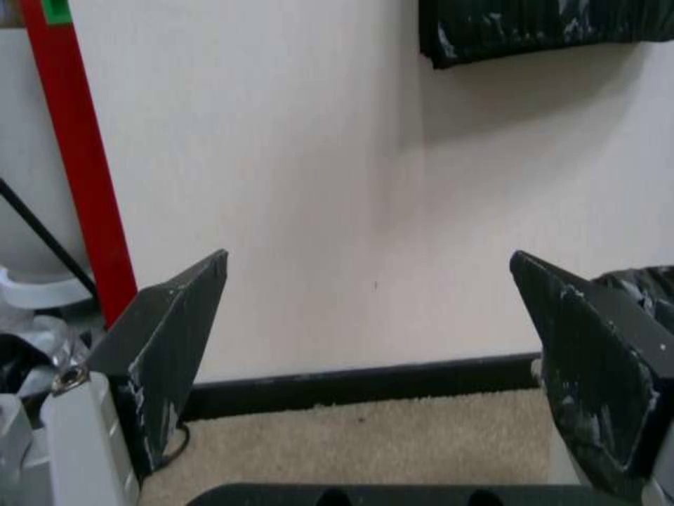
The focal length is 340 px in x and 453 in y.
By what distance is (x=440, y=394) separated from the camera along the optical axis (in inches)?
22.98

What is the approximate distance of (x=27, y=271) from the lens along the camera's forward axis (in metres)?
0.807

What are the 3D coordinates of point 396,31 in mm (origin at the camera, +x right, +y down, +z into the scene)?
(73, -204, 424)

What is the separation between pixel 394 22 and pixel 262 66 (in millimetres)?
170

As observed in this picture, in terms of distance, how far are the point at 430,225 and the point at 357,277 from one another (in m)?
0.123

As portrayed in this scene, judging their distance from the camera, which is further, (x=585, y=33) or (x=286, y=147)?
(x=286, y=147)

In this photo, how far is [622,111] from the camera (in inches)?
18.14

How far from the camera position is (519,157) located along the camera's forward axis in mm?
477

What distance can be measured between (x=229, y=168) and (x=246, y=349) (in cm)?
22.7

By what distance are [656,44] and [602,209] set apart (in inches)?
6.60

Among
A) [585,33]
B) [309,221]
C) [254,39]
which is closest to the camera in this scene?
[585,33]

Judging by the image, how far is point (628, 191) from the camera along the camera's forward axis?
0.495 meters

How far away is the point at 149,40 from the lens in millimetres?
427

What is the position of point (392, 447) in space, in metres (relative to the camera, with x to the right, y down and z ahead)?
(0.085, 0.225, 0.521)

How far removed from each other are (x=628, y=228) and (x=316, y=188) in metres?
0.472

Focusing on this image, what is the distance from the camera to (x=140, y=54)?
43.2 centimetres

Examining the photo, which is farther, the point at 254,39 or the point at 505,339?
the point at 505,339

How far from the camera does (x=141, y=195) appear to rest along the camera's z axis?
488mm

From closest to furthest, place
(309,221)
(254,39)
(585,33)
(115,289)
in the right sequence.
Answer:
(585,33)
(254,39)
(309,221)
(115,289)

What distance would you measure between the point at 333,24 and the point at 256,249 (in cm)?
25.4

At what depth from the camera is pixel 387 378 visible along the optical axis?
0.579 metres

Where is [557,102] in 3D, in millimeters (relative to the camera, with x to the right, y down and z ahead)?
(296, -149, 457)

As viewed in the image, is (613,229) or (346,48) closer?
(346,48)
